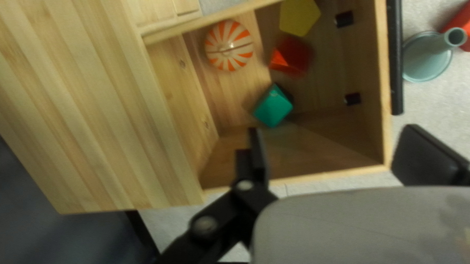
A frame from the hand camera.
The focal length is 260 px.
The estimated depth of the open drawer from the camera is 24.4 cm.
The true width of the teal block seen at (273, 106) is 4.5 cm.
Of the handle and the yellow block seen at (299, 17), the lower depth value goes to the handle.
